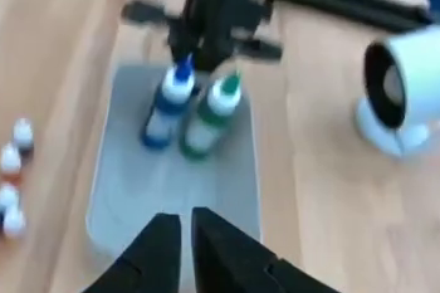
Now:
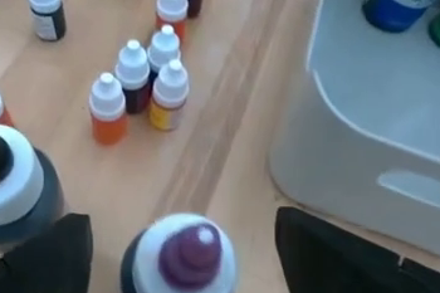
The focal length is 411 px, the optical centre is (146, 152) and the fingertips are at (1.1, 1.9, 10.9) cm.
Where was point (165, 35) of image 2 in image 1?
[6, 190]
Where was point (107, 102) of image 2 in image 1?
out of view
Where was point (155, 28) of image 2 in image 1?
[0, 182]
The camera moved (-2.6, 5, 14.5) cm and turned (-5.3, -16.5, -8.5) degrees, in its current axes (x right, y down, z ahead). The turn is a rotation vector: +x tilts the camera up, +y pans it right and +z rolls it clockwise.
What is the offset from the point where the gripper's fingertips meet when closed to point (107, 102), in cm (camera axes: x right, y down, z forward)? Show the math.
Match in image 1: out of view, so can't triangulate
Depth by eye ≈ 19.4 cm
Right of the camera = (x - centre x) · depth / focal length = (107 - 146) · 19.4 / 411 = -1.8 cm
Down from the camera = (y - centre y) · depth / focal length = (102 - 152) · 19.4 / 411 = -2.4 cm
From the fingertips = (right, down, depth) - fingertips = (-1.8, -2.4, 19.4) - (1.1, 1.9, 10.9) = (-2.9, -4.3, 8.5) cm
Is that point where the fingertips would close? no
